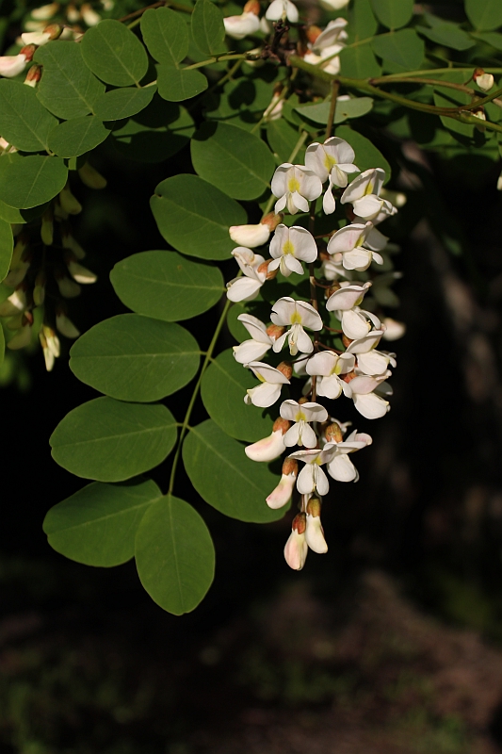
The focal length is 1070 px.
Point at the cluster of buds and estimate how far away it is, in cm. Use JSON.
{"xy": [310, 325], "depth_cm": 32.2}
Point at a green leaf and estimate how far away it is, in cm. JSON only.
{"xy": [136, 357], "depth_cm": 36.7}
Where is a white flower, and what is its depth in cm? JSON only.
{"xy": [331, 165], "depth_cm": 32.3}
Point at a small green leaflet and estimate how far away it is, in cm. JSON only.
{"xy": [113, 439], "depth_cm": 36.2}
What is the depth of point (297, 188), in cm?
32.1
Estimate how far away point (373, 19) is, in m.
0.409
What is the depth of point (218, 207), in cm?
37.1
